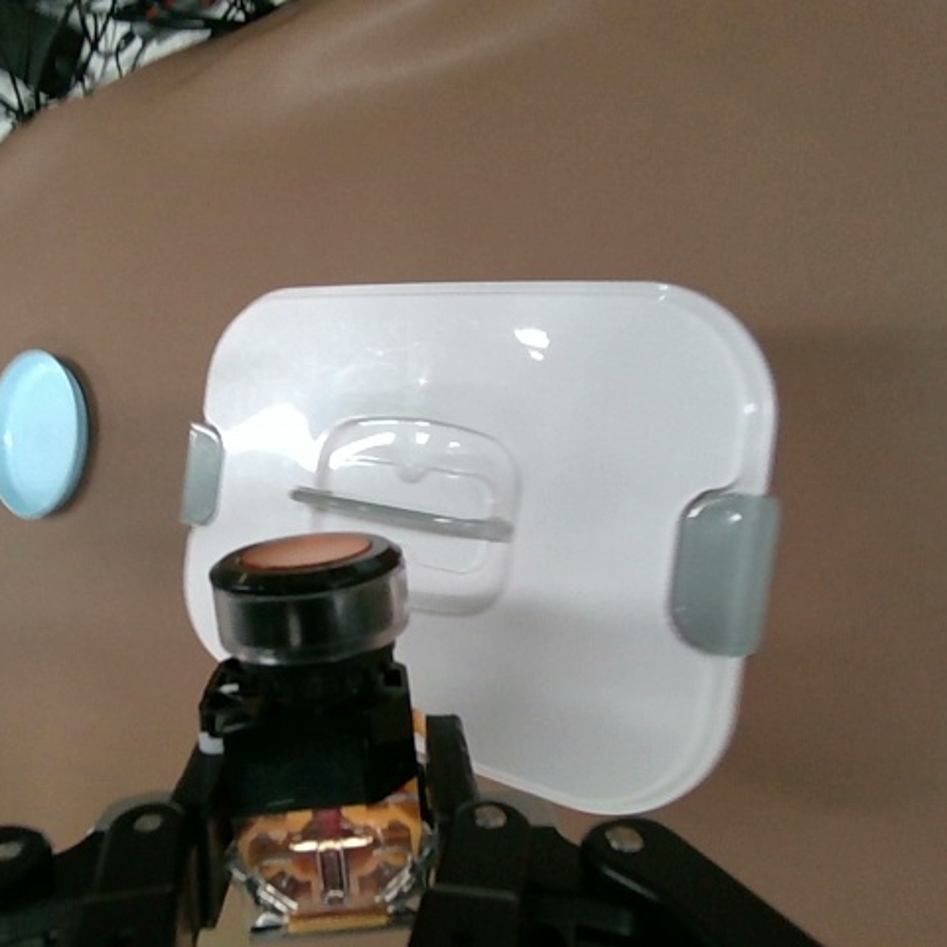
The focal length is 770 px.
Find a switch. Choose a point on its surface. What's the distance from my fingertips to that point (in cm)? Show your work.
Where the fingertips would meet: pixel (335, 754), depth ≈ 16.4 cm
Switch: pixel (306, 592), depth ≈ 12.6 cm
Ahead = object depth - fingertip depth = 12.6 - 16.4 = -3.8 cm
Right of the fingertips ≈ -0.2 cm
Down from the fingertips ≈ -4.1 cm
Distance = √(ahead² + right² + down²) = √((-3.8)² + (-0.2)² + (-4.1)²) = 5.6 cm
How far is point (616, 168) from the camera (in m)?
0.497
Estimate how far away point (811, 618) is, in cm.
42.2
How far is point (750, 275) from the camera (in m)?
0.448
